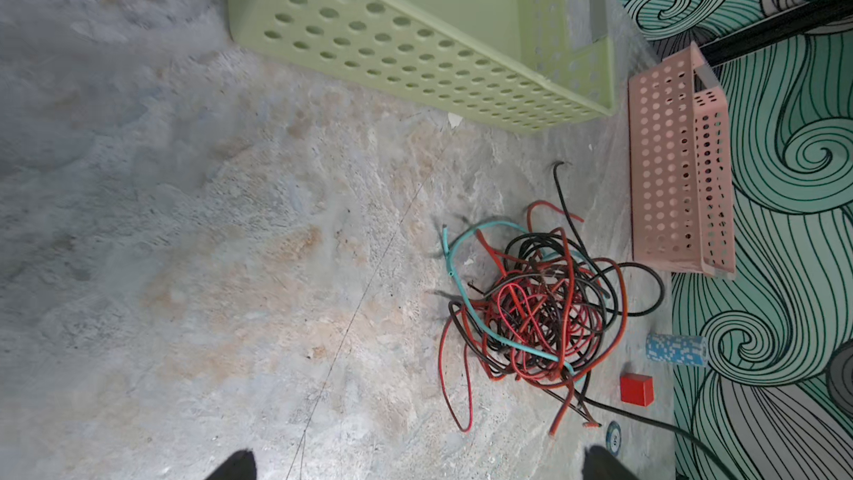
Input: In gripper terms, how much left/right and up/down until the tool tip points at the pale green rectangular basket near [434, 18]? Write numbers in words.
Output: right by seven millimetres, up by one hundred seven millimetres
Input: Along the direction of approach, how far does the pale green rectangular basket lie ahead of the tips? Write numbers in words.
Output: one hundred thirty-three millimetres
